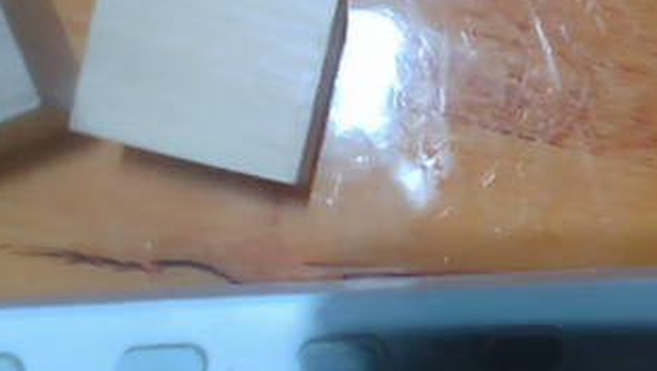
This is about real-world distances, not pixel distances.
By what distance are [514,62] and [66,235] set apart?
0.418 ft

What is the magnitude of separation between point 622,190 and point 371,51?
77 millimetres

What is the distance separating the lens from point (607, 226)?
0.826 ft

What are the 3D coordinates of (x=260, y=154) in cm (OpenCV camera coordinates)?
(-1.5, -0.7, 20.6)

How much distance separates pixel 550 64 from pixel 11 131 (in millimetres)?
136

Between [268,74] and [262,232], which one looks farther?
[262,232]

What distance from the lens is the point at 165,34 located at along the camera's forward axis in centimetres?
20.5

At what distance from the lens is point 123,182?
25.5 cm

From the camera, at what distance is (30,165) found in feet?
0.838

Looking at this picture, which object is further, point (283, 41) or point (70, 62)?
point (70, 62)

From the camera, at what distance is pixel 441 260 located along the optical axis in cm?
25.3

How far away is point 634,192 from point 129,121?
13.4 centimetres

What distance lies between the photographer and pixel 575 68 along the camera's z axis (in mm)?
252

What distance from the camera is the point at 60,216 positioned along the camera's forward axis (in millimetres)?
256

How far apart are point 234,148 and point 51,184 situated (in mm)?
73

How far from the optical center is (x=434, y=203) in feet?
0.831

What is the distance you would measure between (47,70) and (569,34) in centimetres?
13.3

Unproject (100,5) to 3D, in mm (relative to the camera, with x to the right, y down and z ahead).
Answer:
(-48, -38, 205)

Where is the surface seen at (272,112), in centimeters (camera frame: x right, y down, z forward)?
(-1.2, -1.6, 20.5)

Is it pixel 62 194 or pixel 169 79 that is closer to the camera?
pixel 169 79

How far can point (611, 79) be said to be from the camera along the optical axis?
0.826ft
